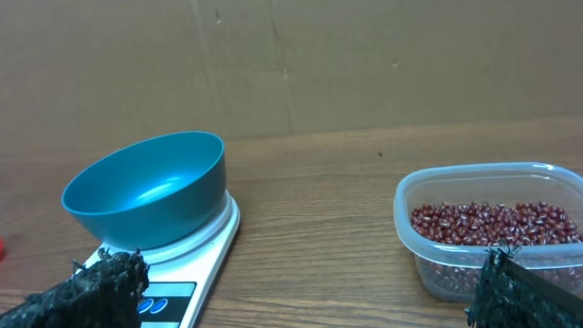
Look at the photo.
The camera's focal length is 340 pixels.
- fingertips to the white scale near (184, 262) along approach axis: 19cm
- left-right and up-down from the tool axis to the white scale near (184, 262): 13cm left / 18cm down
